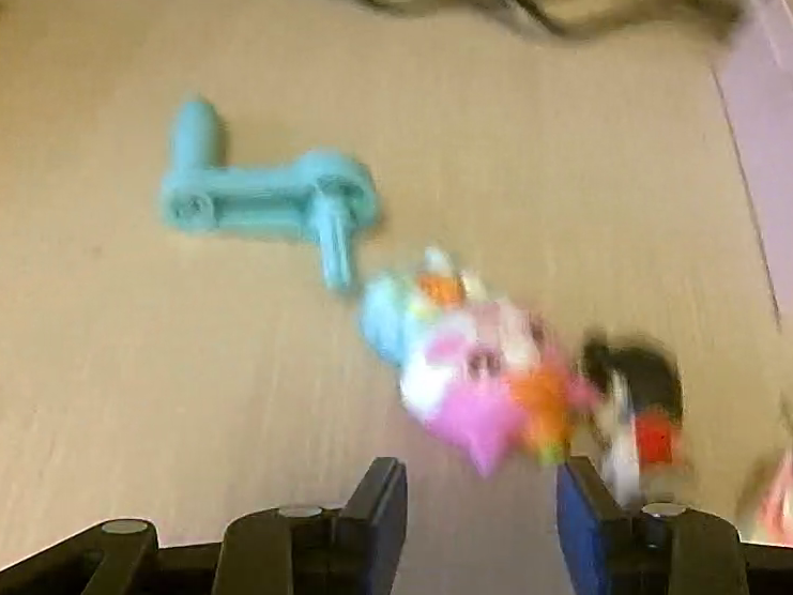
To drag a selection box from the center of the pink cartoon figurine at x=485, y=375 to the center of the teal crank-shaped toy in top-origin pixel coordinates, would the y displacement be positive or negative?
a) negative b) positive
a) negative
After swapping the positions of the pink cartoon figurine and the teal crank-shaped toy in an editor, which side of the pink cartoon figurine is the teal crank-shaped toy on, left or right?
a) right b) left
a) right
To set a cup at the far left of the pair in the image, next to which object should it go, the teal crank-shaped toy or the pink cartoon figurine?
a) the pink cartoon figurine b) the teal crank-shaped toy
b) the teal crank-shaped toy
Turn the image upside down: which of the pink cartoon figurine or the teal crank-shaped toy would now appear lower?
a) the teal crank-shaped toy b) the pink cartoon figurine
a) the teal crank-shaped toy
